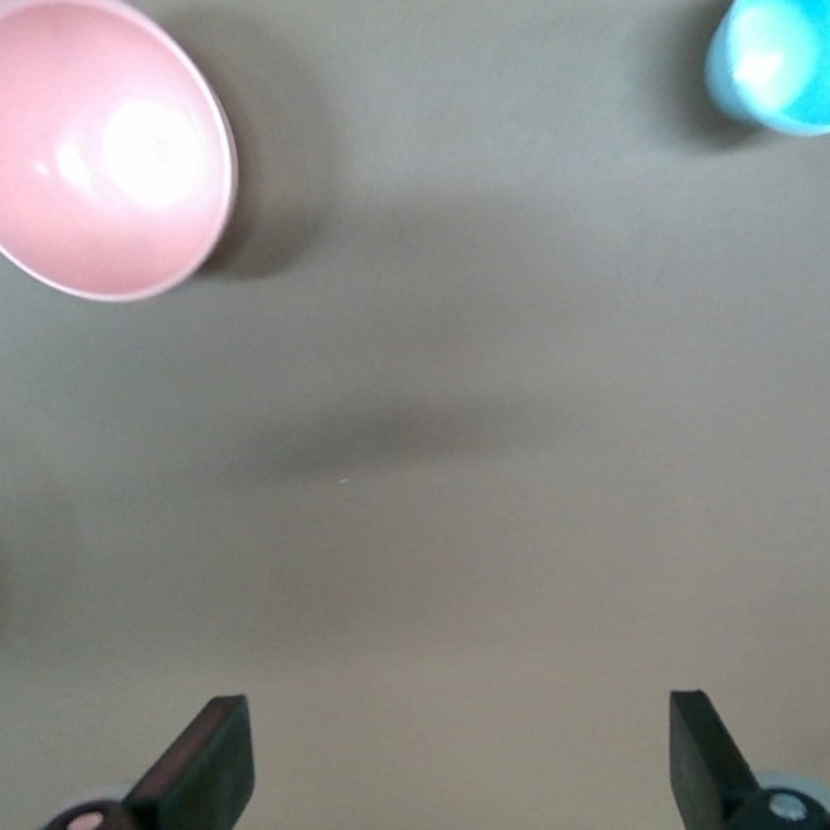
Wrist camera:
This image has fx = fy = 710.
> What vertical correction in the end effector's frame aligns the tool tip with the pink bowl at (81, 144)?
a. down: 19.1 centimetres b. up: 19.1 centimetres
b
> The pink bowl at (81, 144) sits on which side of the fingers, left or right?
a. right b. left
b
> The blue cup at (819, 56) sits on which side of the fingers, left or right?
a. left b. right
b
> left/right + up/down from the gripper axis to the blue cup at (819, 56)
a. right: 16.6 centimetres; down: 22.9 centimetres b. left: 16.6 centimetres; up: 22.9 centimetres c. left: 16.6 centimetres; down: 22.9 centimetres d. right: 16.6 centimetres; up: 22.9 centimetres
d
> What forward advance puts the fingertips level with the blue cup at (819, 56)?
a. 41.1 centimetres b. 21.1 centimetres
b
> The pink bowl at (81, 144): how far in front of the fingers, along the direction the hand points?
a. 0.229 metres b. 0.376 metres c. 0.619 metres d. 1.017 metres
a
